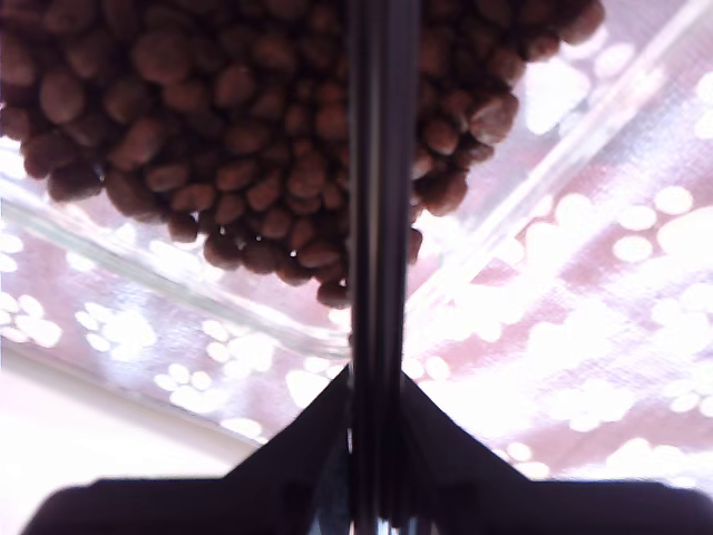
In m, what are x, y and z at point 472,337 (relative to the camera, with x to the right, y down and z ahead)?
(0.043, 0.027, 0.199)

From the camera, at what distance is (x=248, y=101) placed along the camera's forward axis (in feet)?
0.328

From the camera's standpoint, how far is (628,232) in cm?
16.6

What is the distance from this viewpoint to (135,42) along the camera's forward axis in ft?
0.308

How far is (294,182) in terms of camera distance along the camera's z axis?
110mm

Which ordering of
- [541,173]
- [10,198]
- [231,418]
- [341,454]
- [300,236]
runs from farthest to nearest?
[231,418] > [10,198] > [541,173] > [300,236] > [341,454]

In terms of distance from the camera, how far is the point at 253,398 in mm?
233

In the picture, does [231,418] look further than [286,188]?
Yes

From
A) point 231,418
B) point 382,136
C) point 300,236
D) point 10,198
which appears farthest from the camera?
point 231,418

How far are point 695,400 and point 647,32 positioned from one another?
0.154m

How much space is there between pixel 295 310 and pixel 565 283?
10.1 centimetres

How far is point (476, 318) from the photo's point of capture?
0.193 metres

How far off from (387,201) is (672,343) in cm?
17.2

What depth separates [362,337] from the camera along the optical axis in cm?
8.2

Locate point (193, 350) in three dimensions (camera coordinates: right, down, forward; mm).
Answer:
(-73, 35, 217)

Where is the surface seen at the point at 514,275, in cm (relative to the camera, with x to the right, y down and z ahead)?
(5.3, 0.2, 18.0)

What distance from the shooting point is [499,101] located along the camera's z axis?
0.096 m

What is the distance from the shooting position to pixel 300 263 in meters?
0.122

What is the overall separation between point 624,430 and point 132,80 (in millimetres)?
231

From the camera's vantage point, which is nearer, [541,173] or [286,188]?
[286,188]

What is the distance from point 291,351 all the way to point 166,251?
0.065 metres

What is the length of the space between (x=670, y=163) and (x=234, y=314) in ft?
0.525

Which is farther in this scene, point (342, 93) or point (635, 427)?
point (635, 427)
